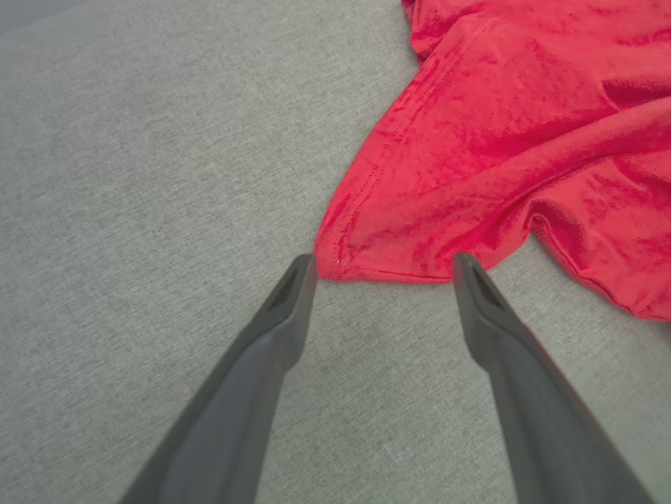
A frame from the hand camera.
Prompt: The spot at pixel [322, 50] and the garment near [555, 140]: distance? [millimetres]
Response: 144 millimeters

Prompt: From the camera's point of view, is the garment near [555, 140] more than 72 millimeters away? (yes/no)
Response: yes

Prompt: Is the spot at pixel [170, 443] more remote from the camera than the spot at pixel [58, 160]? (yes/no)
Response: no

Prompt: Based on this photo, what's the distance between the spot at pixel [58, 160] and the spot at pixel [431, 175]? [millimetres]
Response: 190 millimeters

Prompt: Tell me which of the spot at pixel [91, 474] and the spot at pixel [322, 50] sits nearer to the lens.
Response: the spot at pixel [91, 474]

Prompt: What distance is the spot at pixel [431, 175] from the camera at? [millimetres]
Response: 181 millimeters

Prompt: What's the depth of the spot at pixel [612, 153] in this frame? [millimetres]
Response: 178 millimeters

